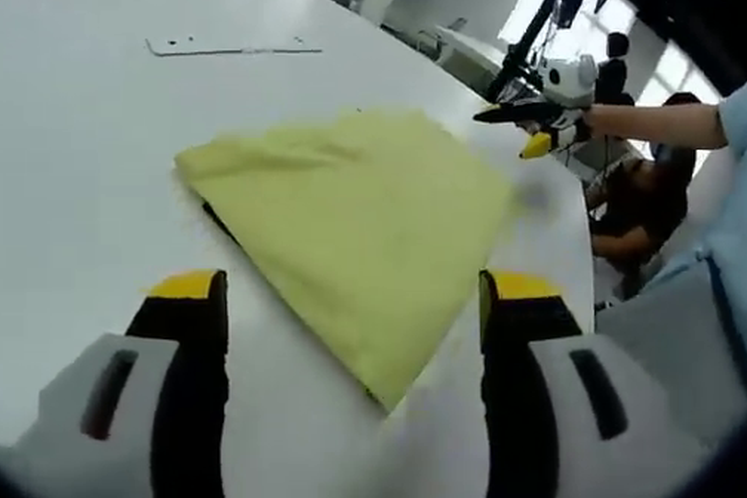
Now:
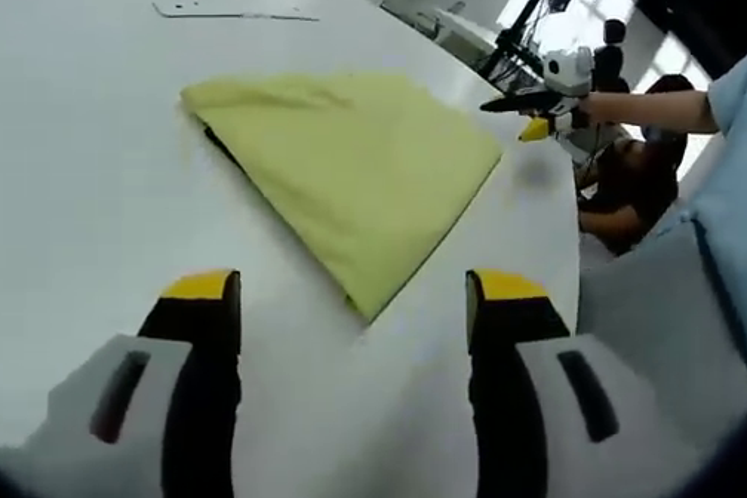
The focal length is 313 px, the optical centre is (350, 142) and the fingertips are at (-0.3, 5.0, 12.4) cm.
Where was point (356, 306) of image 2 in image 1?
[376, 399]
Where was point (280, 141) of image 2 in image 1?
[287, 214]
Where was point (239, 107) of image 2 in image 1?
[240, 174]
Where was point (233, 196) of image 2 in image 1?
[233, 273]
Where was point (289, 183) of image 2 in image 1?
[299, 268]
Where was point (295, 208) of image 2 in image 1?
[306, 299]
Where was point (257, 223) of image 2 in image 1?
[262, 304]
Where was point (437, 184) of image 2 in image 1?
[456, 245]
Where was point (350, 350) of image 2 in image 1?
[368, 437]
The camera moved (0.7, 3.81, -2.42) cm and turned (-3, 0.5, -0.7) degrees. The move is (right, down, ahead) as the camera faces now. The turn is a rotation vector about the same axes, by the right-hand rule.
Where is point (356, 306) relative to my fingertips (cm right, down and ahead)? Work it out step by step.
Same point in image 1: (376, 399)
Lens distortion: too large to triangulate
Depth ≈ 15.8 cm
Right of the camera ≈ 0.4 cm
Down from the camera ≈ 9.2 cm
Offset = (right, down, depth) - fingertips = (0.4, 9.2, 15.8) - (-0.3, 5.0, 12.4) = (0.7, 4.2, 3.4) cm
If I closed now, would that point be between the fingertips? no
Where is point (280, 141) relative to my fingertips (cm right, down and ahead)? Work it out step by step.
Same point in image 1: (287, 214)
Lens distortion: small
Without the rotation = (287, 214) rotated by (3, -0.5, 0.7) degrees = (284, 196)
Disparity in y = 196 - 141 = 55 px
Pixels from centre = 196 - 142 = 54 px
Depth = (focal length × move down - pixels from centre × move ahead) / disparity = (313 × 3.81 - 54 × (-2.42)) / 55 = (1192.53 - (-130.68)) / 55 = 1323.21 / 55 = 24.1 cm
Right of the camera = (x - centre x) × depth / focal length = (280 - 350) × 24.1 / 313 = -5.4 cm
Down from the camera = (y - centre y) × depth / focal length = (141 - 142) × 24.1 / 313 = -0.1 cm
Offset = (right, down, depth) - fingertips = (-5.4, -0.1, 24.1) - (-0.3, 5.0, 12.4) = (-5.1, -5.1, 11.7) cm
If I closed now, would that point be between the fingertips? no
